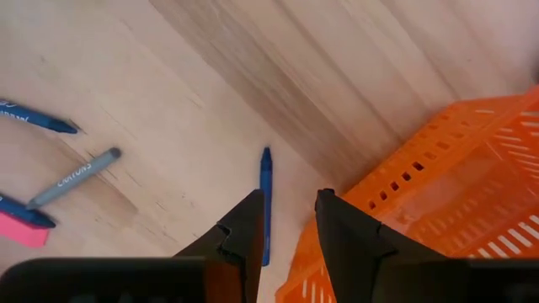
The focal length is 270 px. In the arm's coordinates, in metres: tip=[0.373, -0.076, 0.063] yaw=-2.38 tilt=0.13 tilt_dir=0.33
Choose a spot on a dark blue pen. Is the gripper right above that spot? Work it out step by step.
Dark blue pen: pixel (13, 110)
Going straight down, the gripper lands at: (296, 151)
Offset right in the picture ≈ -0.177 m
Offset up in the picture ≈ 0.024 m
Picture right, in the arm's axes = (cos(yaw), sin(yaw)) = (cos(-2.38), sin(-2.38)) = (-0.724, -0.690)
Picture up, in the arm's axes = (-sin(yaw), cos(yaw)) = (0.690, -0.724)
Move = offset right · picture right + offset up · picture up = -0.177 · (-0.724, -0.690) + 0.024 · (0.690, -0.724) = (0.145, 0.105) m
Target = tip + move = (0.373, -0.076) + (0.145, 0.105) = (0.518, 0.029) m
Distance to move = √(0.145² + 0.105²) = 0.179 m
Lined up (within 0.02 m)? 0.179 ≥ 0.02, so no
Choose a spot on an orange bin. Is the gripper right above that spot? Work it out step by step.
Orange bin: pixel (450, 192)
Going straight down, the gripper lands at: (296, 151)
Offset right in the picture ≈ 0.097 m
Offset up in the picture ≈ -0.023 m
Picture right, in the arm's axes = (cos(yaw), sin(yaw)) = (cos(-2.38), sin(-2.38)) = (-0.724, -0.690)
Picture up, in the arm's axes = (-sin(yaw), cos(yaw)) = (0.690, -0.724)
Move = offset right · picture right + offset up · picture up = 0.097 · (-0.724, -0.690) + (-0.023) · (0.690, -0.724) = (-0.086, -0.050) m
Target = tip + move = (0.373, -0.076) + (-0.086, -0.050) = (0.287, -0.126) m
Distance to move = √((-0.086)² + (-0.050)²) = 0.099 m
Lined up (within 0.02 m)? 0.099 ≥ 0.02, so no
